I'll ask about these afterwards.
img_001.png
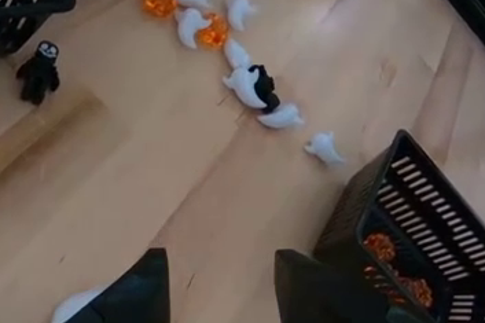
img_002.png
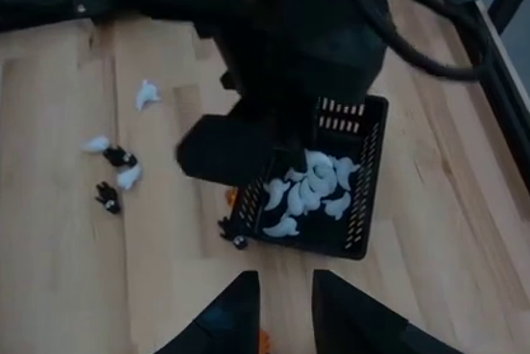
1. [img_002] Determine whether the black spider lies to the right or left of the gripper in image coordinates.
Left.
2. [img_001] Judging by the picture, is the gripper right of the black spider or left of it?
Right.
